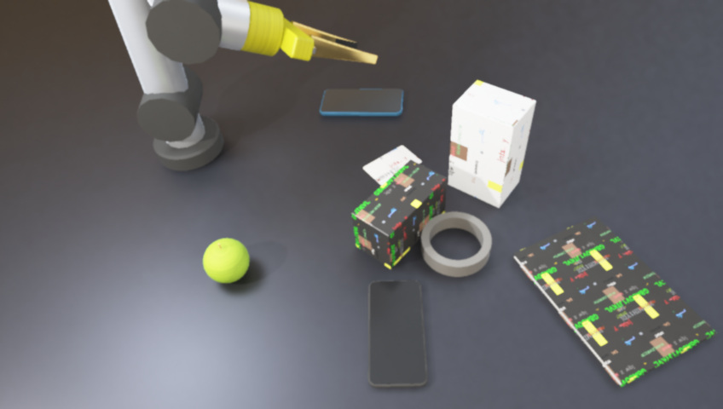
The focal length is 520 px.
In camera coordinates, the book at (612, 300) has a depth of 68.0cm.
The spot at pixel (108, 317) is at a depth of 73.4cm.
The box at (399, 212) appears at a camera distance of 71.7cm.
